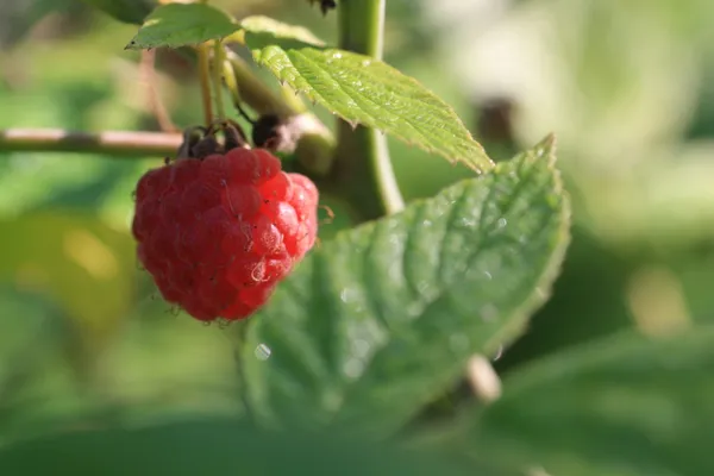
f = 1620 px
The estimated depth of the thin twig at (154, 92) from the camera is 197 mm.
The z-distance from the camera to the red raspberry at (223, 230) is 172 mm.
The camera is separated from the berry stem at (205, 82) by 171 mm.
